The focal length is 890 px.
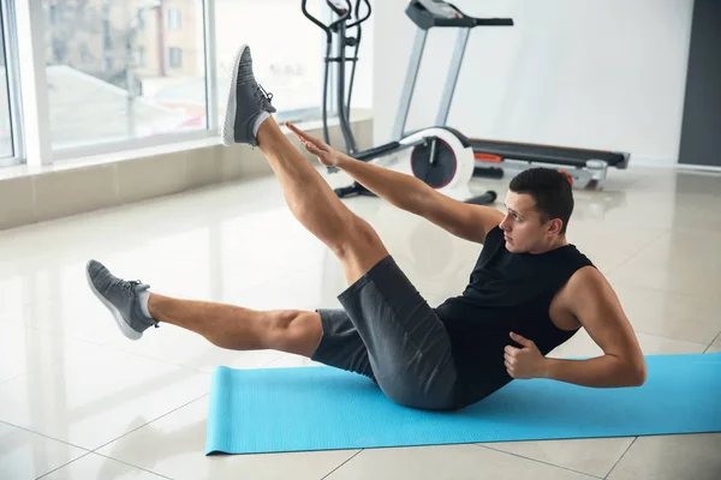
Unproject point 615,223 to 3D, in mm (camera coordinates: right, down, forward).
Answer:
(1469, -93, 5121)

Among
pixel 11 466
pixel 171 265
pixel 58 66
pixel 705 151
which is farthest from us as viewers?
pixel 705 151

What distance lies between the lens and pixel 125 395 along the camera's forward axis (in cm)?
265

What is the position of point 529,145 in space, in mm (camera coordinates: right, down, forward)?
(1226, -685, 6465)

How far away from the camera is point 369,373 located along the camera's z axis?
2533 millimetres

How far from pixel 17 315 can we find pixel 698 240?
3397 mm

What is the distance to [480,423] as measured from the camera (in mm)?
2430

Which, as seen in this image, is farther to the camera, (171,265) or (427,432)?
(171,265)

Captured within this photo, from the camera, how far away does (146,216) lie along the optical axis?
519 centimetres

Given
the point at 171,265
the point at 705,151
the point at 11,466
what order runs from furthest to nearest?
the point at 705,151, the point at 171,265, the point at 11,466

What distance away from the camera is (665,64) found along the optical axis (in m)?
6.91

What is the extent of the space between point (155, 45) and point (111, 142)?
94 cm

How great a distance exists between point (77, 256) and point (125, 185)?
52.8 inches

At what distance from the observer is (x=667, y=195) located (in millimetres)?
5984

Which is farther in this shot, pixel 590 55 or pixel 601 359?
pixel 590 55

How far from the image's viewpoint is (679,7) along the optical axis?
6789 mm

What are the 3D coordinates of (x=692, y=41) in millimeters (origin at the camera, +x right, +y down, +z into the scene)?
(2521, -1509, 6754)

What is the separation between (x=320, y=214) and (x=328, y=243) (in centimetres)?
9

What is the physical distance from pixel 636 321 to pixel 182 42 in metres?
4.47

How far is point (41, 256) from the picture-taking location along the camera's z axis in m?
4.24

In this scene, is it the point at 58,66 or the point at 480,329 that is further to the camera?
the point at 58,66

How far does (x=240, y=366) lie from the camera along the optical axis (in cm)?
288

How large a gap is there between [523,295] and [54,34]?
426 cm
